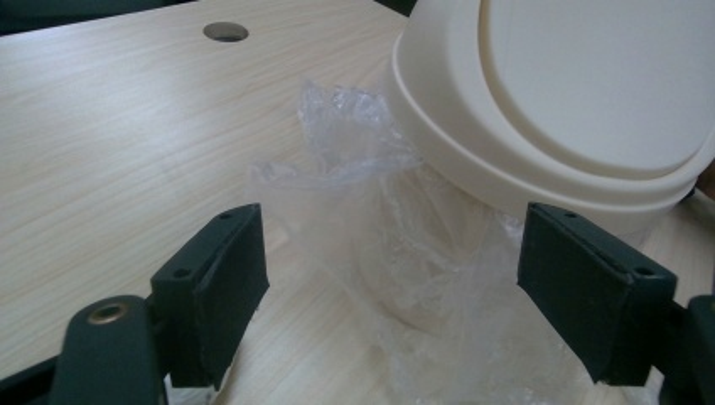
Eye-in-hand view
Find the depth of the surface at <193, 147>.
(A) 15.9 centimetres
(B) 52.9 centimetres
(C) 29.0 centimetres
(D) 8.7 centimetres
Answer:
C
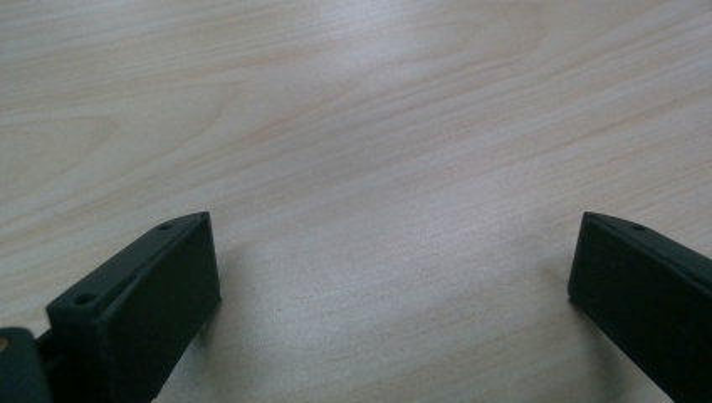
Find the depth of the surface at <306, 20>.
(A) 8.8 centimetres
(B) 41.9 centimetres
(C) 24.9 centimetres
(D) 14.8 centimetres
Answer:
D
